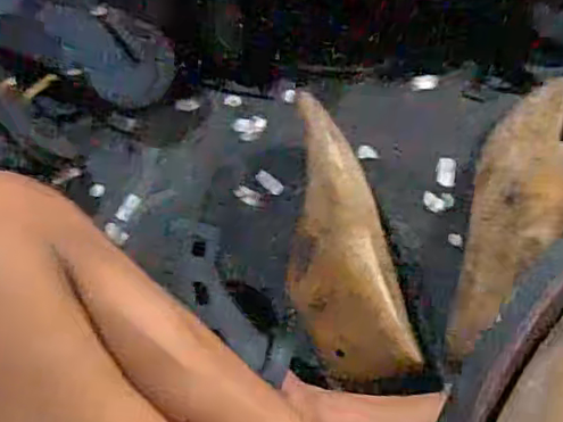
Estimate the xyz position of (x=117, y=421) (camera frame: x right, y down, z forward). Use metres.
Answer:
(-0.100, 0.129, 0.414)

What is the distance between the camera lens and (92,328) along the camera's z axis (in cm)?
42.0

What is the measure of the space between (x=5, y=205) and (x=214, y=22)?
0.293 metres

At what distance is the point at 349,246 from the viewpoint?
53.6cm

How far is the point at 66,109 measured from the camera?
65.0cm

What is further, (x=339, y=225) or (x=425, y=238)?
(x=425, y=238)

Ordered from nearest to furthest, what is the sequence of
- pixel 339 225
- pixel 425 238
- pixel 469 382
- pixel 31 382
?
pixel 469 382
pixel 31 382
pixel 339 225
pixel 425 238

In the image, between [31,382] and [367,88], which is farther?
[367,88]

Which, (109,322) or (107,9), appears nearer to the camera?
(109,322)

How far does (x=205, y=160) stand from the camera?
0.637 metres

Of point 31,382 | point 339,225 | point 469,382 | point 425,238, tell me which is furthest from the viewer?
point 425,238

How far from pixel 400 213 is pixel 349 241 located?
8.8cm

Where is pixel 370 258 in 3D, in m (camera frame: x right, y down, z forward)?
(0.067, 0.038, 0.536)

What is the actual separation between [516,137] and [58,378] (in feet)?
1.263

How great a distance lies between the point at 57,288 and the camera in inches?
16.29

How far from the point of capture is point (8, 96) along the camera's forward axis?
0.638 metres

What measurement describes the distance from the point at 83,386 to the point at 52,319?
4.4 cm

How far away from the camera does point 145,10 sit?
63.4 centimetres

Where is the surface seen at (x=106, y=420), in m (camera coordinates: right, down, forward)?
(-0.107, 0.127, 0.412)

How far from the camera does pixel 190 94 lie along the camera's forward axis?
65.2cm

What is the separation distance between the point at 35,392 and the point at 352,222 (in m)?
0.262

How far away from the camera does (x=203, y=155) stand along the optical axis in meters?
0.640

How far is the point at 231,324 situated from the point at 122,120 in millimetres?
236
